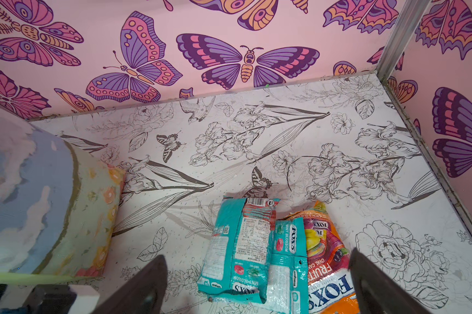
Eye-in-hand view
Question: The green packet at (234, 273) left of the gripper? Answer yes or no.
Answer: Yes.

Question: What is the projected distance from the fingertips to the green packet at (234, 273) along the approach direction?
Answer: Approximately 111 millimeters.

